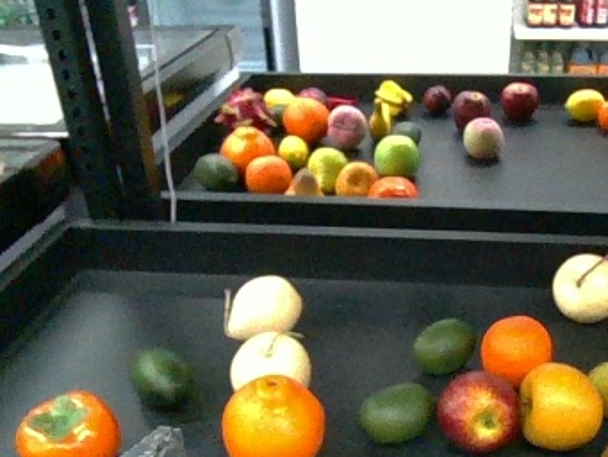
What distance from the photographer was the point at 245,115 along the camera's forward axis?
4.867 feet

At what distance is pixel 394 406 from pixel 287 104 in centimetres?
96.3

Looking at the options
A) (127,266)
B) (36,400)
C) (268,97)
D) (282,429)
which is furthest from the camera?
(268,97)

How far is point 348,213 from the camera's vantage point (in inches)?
41.54

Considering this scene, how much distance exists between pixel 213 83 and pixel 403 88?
43.8cm

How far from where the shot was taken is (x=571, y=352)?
78.9 centimetres

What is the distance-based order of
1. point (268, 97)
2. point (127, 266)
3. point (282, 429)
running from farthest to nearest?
point (268, 97) → point (127, 266) → point (282, 429)

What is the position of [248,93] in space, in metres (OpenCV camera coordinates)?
(-0.110, -0.278, 1.547)

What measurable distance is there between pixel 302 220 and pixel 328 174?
0.18 m

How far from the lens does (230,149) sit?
4.307 feet

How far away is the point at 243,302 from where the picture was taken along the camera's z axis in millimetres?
857

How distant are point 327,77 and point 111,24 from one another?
2.706 feet

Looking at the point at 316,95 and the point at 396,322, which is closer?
the point at 396,322

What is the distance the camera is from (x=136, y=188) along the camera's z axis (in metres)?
1.06

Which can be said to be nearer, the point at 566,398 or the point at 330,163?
the point at 566,398

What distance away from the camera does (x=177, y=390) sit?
75.5cm

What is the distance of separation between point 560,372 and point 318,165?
66.8 centimetres

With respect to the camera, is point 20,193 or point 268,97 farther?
point 268,97

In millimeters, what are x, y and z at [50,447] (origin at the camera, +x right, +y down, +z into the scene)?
(-224, 196, 655)

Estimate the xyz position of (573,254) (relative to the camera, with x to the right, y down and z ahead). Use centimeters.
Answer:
(34.9, 3.2, 88.6)

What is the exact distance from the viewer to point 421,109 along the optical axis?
1623 millimetres

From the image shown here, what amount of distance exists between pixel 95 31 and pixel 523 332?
2.140 feet

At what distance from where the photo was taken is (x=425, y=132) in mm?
1495
